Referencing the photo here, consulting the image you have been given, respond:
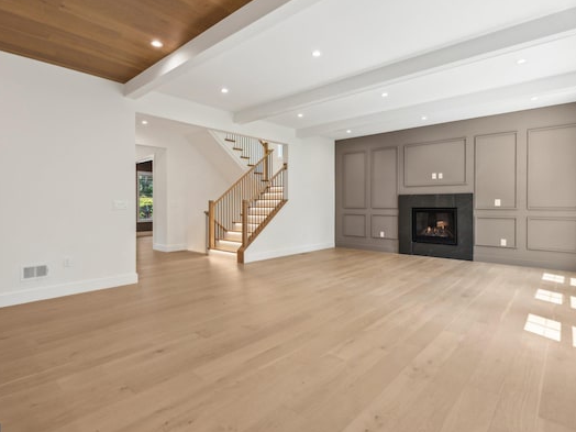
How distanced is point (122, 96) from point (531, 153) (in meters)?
6.90

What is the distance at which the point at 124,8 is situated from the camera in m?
2.72

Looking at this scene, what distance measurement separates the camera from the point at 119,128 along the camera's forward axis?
14.4ft

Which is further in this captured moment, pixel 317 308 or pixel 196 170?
pixel 196 170

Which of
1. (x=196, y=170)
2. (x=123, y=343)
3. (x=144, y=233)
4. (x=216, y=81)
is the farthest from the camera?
(x=144, y=233)

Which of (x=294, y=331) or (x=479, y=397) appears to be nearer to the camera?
(x=479, y=397)

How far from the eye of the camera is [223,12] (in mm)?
2805

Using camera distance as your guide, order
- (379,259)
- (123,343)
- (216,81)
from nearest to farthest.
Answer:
(123,343) < (216,81) < (379,259)

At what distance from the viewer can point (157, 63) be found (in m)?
3.76

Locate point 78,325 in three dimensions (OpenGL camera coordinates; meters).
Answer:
(-1.99, -1.04, -2.97)

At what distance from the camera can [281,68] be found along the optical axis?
4.03 meters

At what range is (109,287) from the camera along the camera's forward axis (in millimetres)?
4330

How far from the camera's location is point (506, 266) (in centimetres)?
602

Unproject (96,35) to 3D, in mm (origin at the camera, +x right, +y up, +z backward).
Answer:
(-1954, 1832, -3160)

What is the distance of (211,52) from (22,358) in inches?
119

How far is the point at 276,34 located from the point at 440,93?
3.15 m

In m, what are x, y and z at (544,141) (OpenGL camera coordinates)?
(4.49, 1.31, -5.78)

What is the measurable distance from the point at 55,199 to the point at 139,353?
2572 millimetres

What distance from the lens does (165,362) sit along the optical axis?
2290 millimetres

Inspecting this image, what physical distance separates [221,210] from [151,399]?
628cm

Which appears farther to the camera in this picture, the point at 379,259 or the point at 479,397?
the point at 379,259

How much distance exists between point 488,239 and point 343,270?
3127 mm

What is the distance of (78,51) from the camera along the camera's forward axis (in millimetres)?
3465
